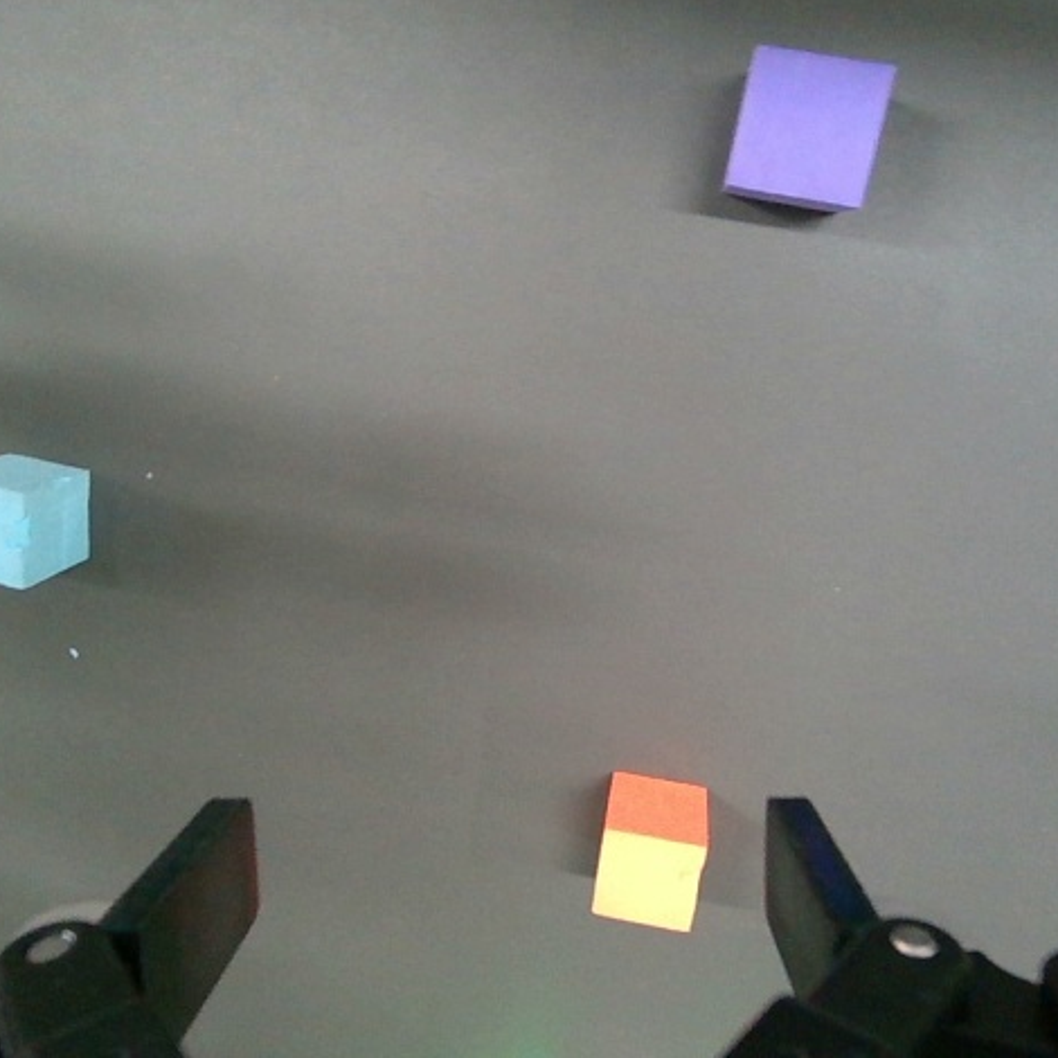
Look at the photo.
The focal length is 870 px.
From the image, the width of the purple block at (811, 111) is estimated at 62 mm.
